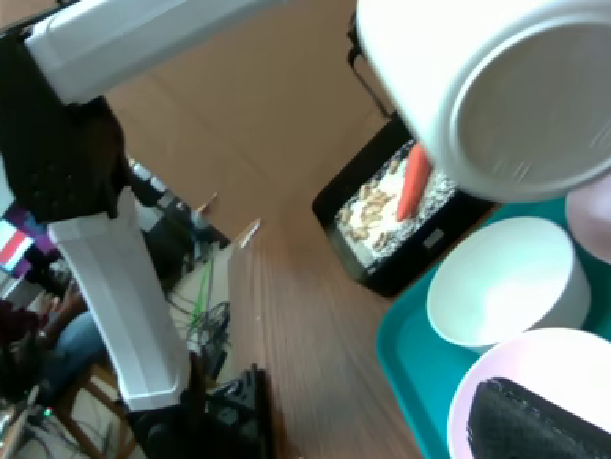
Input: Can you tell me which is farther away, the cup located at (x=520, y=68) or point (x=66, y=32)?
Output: The farther one is point (x=66, y=32).
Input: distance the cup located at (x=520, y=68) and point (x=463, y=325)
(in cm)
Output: That's roughly 36.1 cm.
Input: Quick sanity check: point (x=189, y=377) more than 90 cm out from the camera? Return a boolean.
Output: false
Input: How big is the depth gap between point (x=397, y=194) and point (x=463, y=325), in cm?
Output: Point (x=397, y=194) sits 20.1 cm further back.
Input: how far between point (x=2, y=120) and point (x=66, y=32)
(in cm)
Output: ~7.2 cm
